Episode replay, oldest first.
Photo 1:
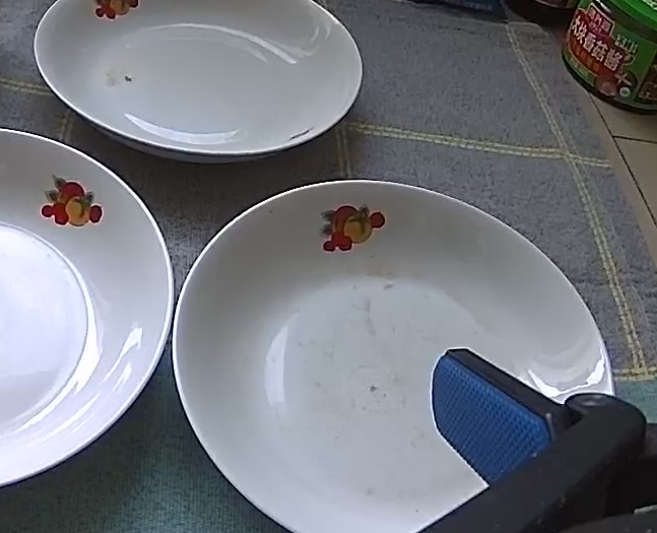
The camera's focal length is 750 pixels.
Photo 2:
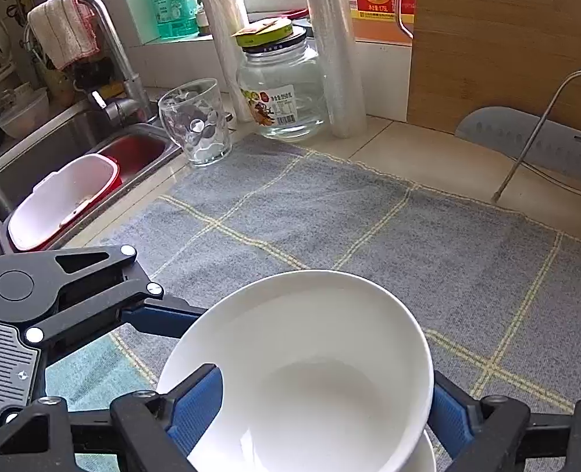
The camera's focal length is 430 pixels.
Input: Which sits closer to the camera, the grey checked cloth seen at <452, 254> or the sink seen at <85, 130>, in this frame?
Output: the grey checked cloth
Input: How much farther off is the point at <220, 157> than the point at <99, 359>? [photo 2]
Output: 8.6 inches
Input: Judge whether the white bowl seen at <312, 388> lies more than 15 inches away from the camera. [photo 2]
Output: no
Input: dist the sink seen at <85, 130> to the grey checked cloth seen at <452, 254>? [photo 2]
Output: 39.5 inches
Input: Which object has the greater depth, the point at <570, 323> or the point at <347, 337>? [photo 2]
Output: the point at <570, 323>
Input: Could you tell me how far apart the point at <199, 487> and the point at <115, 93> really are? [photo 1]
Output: 9.1 inches
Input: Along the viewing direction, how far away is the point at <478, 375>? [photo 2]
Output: 10.4 inches
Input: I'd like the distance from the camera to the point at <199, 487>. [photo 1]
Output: 10.7 inches
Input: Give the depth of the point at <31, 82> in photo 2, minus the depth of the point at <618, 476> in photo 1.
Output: 44.3 inches
